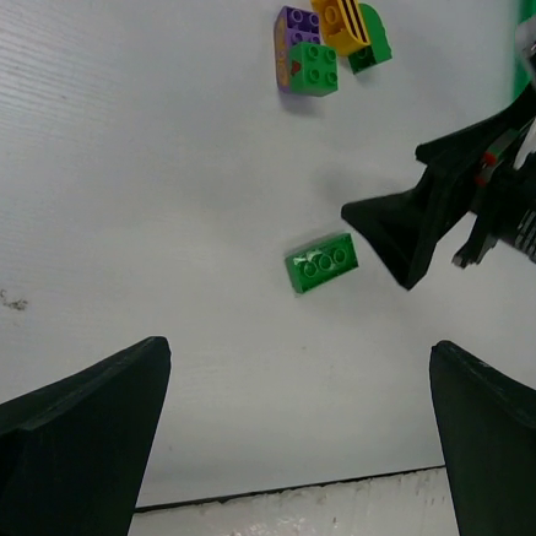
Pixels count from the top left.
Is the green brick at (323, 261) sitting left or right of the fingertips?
right
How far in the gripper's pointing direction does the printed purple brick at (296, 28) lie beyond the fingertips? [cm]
30.1 cm
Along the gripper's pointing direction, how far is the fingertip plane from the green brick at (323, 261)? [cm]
19.3 cm
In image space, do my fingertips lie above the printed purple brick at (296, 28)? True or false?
false
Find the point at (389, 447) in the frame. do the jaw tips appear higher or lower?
higher
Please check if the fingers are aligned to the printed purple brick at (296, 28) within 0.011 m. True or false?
false
